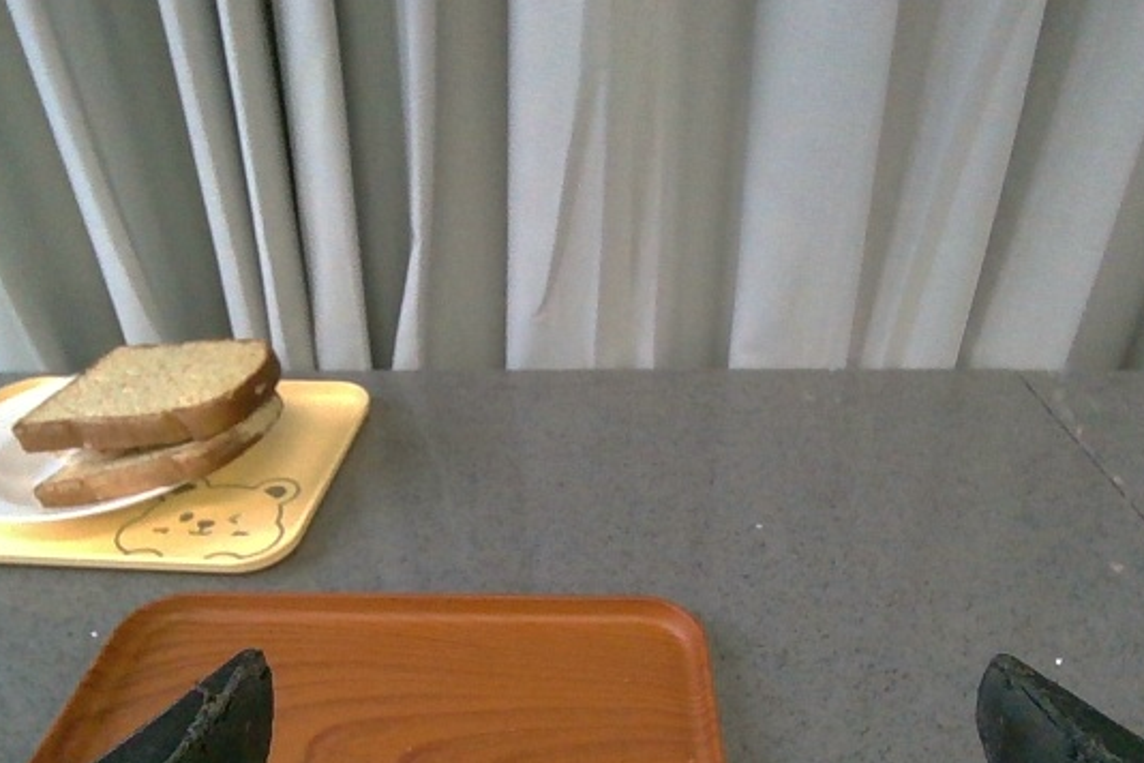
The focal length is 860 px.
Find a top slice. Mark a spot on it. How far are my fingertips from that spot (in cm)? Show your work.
Where the fingertips would meet: at (622, 677), depth ~ 10.0 cm
Top slice: at (153, 395), depth ~ 52.6 cm
Ahead = object depth - fingertip depth = 52.6 - 10.0 = 42.6 cm
Right of the fingertips ~ -25.7 cm
Down from the fingertips ~ -7.9 cm
Total distance = sqrt(ahead**2 + right**2 + down**2) = sqrt(42.6**2 + (-25.7)**2 + (-7.9)**2) = 50.4 cm
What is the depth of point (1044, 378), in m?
0.688
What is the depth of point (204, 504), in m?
0.559
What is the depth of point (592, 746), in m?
0.388
